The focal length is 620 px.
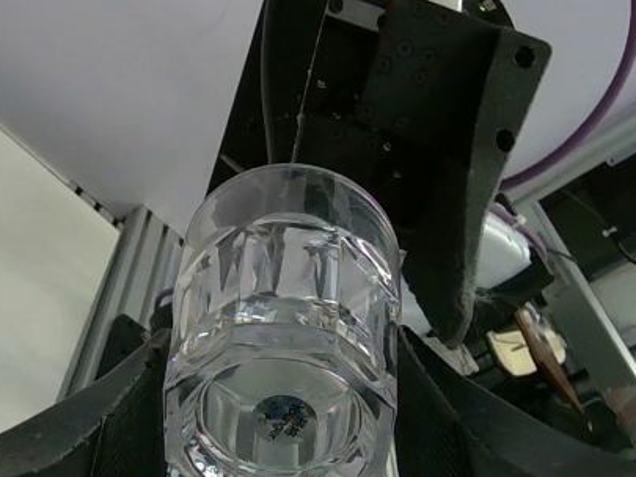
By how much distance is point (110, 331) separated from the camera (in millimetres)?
612

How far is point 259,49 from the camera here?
8.69 inches

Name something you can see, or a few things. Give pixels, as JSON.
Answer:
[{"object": "clear transparent tumbler", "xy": [280, 342]}]

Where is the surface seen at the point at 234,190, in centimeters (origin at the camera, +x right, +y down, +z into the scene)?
(-2.2, -1.3, 16.4)

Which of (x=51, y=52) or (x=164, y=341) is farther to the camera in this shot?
(x=51, y=52)

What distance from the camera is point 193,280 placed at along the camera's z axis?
0.143 meters

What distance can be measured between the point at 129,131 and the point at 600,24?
1.838 ft

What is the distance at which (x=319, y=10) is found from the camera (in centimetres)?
21.0

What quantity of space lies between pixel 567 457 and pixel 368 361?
0.183 ft

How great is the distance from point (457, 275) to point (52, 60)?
645mm

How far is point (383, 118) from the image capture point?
0.237m

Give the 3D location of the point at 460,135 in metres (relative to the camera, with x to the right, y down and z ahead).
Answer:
(0.051, -0.037, 0.225)

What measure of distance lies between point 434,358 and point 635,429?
445.1 centimetres

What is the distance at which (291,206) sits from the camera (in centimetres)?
15.2

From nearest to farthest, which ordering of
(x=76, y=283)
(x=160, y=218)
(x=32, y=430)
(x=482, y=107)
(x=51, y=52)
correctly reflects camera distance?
(x=32, y=430) → (x=482, y=107) → (x=76, y=283) → (x=51, y=52) → (x=160, y=218)

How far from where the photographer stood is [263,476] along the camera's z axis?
12.5cm

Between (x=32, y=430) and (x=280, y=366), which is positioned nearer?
(x=32, y=430)

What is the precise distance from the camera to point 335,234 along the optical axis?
14.8 cm
